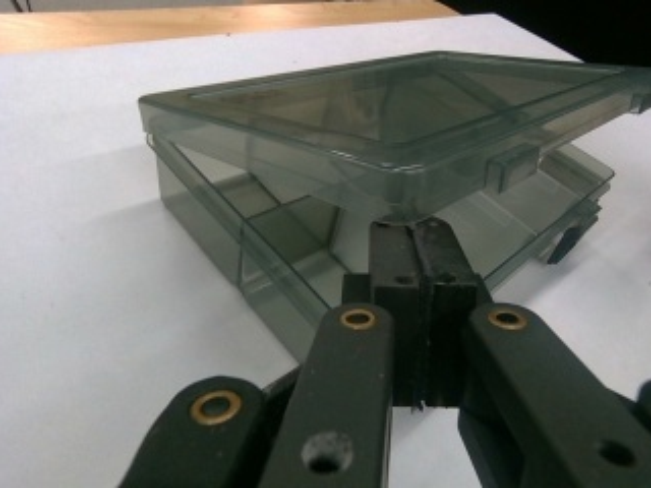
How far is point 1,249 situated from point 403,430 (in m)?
0.16

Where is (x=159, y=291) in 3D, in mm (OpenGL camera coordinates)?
(-62, -18, -171)

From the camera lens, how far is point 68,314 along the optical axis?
6.22 inches

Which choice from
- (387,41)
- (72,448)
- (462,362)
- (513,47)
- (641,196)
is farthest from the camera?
(513,47)

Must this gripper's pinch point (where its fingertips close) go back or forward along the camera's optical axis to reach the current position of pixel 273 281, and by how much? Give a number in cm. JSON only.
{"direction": "forward", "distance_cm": 2.9}

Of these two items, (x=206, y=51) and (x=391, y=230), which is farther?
(x=206, y=51)

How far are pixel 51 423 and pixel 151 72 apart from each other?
0.22m

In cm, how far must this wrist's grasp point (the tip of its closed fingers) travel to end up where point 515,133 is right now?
4.5

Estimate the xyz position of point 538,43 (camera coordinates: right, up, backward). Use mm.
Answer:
(254, 240, -508)

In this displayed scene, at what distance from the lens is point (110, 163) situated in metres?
0.22

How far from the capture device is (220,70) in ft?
0.99

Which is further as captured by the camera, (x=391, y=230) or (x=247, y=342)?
(x=247, y=342)

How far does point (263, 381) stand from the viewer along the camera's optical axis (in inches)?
6.03

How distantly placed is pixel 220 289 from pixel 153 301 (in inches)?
0.95

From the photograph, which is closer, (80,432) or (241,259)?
(80,432)

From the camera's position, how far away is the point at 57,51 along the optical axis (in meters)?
0.28

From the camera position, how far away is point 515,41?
1.618 ft

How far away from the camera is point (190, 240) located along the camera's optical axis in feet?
0.63

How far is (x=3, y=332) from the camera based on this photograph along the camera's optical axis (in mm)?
150

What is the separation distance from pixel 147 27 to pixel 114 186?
0.23 meters

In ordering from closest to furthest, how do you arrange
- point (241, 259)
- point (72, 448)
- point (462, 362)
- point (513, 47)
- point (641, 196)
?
point (462, 362), point (72, 448), point (241, 259), point (641, 196), point (513, 47)

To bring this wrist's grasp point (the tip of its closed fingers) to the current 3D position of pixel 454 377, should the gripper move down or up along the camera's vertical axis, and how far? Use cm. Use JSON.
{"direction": "down", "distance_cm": 2.1}

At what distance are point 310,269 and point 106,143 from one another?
0.12 metres

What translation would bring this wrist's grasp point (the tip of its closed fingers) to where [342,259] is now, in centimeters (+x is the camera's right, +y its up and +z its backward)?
(-1.1, -0.5, -8.2)

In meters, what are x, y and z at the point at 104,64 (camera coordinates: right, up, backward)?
(-0.133, 0.109, -0.277)

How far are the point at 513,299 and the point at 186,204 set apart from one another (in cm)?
15.3

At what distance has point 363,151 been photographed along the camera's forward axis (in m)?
0.10
